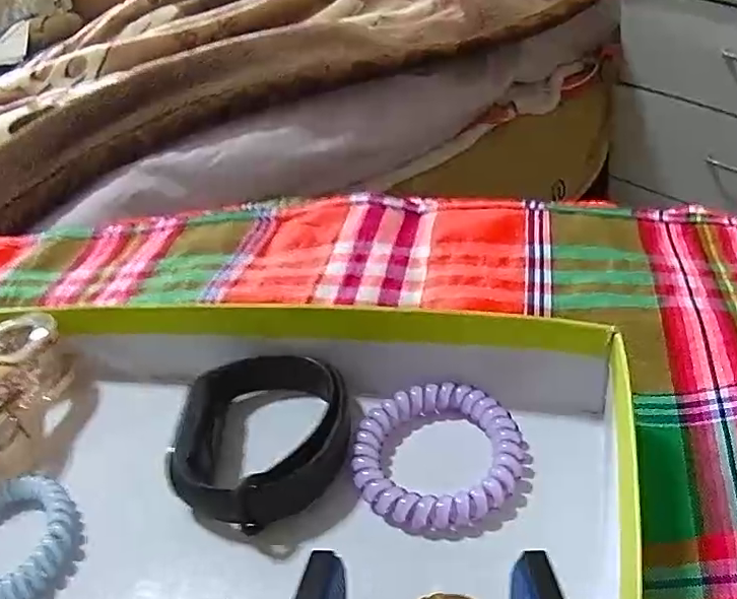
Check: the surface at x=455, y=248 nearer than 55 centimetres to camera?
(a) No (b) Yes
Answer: (b) Yes
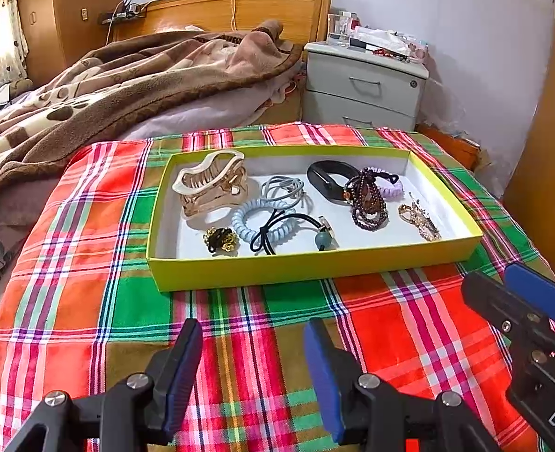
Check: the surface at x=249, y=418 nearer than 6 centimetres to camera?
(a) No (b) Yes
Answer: (a) No
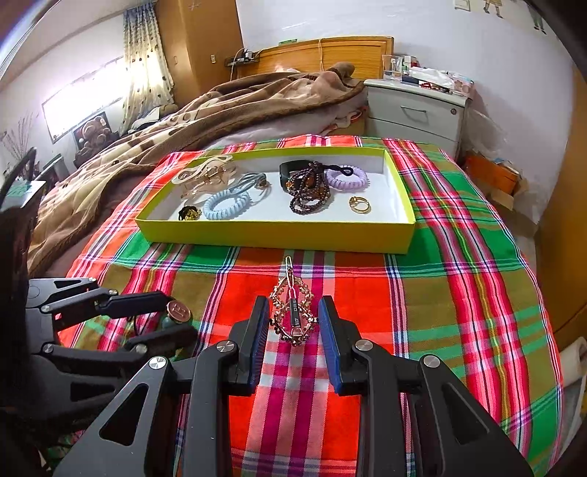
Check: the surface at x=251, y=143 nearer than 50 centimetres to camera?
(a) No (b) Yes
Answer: (b) Yes
